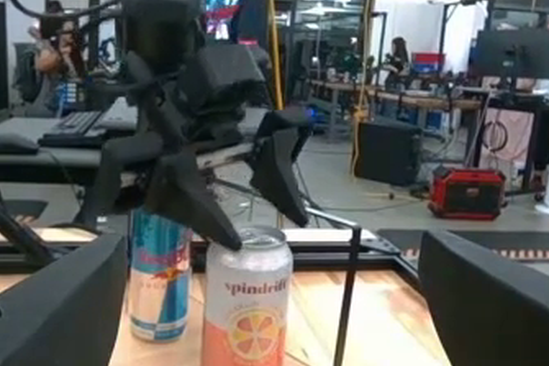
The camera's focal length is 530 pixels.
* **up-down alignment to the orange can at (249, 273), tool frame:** Down: 6.2 inches.
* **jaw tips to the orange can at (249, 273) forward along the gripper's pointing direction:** 9.3 inches.
